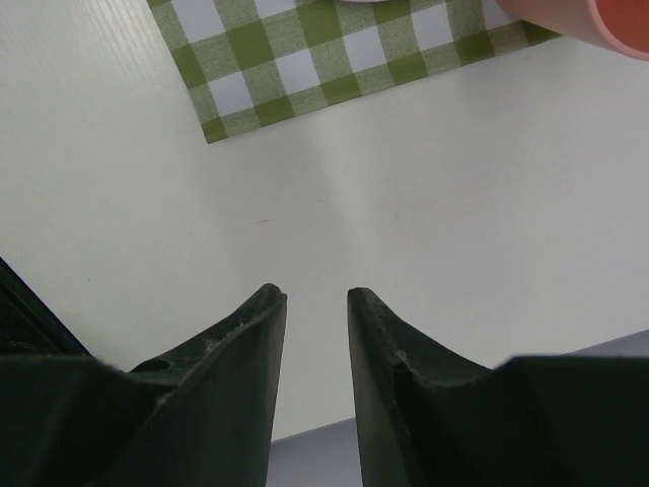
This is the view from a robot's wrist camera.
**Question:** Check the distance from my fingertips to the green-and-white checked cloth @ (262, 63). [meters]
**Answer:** Approx. 0.184 meters

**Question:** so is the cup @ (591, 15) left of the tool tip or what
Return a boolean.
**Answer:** False

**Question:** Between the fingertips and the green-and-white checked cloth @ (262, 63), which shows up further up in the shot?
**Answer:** The green-and-white checked cloth @ (262, 63)

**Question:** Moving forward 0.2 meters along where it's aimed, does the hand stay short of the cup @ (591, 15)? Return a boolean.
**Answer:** False

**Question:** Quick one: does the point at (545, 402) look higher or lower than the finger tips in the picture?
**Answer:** Lower

